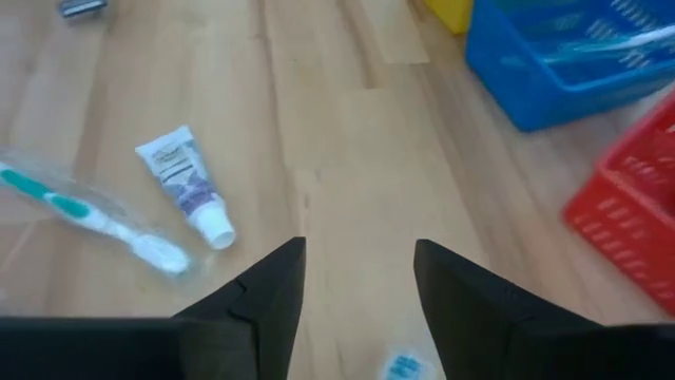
Of the point at (244, 298) and the point at (177, 40), the more distant from the viewpoint is the point at (177, 40).
Relative to the camera, the point at (196, 307) sits at a depth of 0.06 metres.
The range from the camera to the point at (287, 208) is 0.22 metres.
In camera coordinates, the point at (584, 308) has a depth of 0.19 metres.
Looking at the point at (367, 99) and the point at (259, 220), what sits nearer the lens is the point at (259, 220).
Measured point to point, the point at (367, 99) and the point at (177, 40) are 0.17 metres apart.
